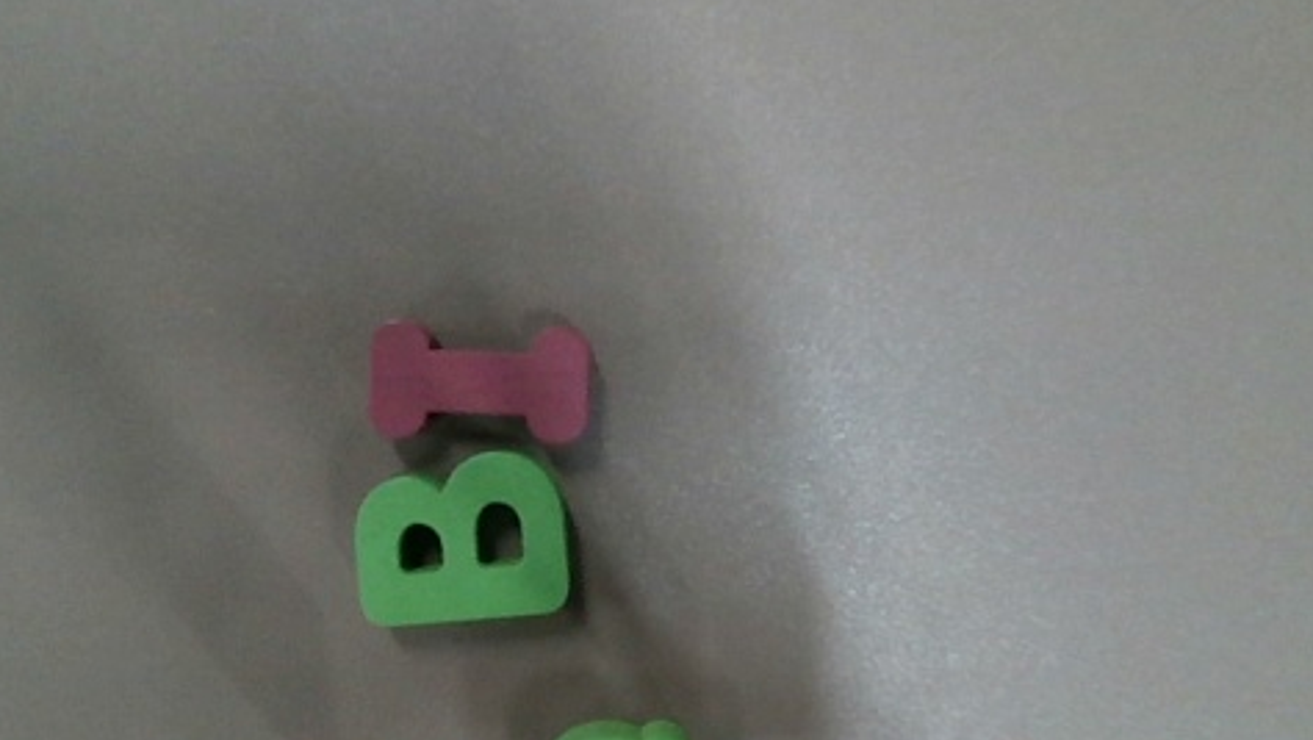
the green letter at pixel (452, 583) aperture needed	0.022m
true length of the green letter at pixel (452, 583)	0.031m
sensor-to-green letter at pixel (452, 583) distance	0.158m
